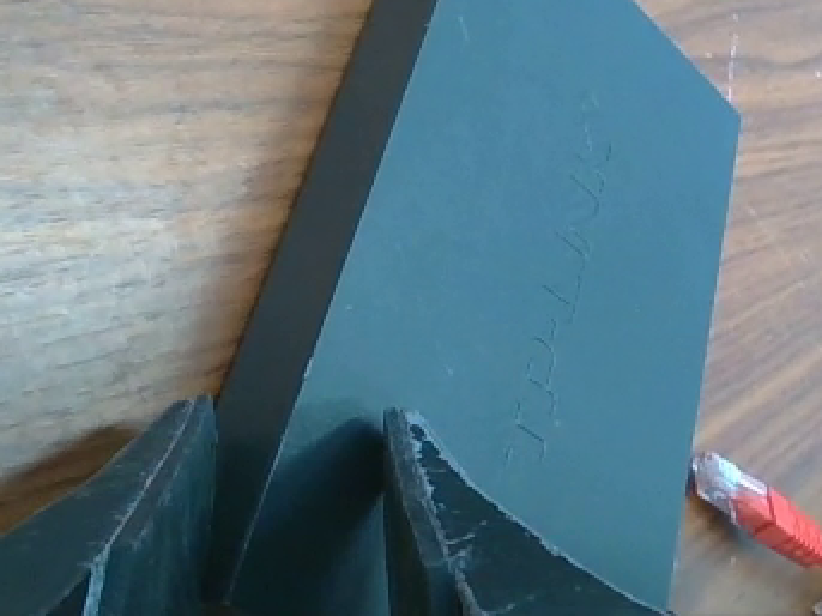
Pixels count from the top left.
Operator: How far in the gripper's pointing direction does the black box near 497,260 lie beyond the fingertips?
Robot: 38 millimetres or so.
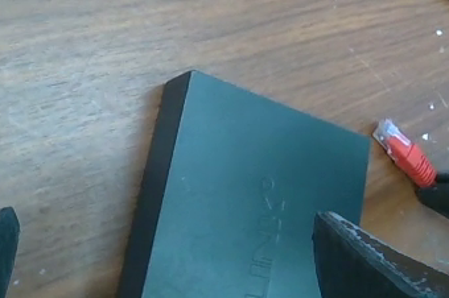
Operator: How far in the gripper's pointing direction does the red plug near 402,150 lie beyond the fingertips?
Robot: 95 millimetres or so.
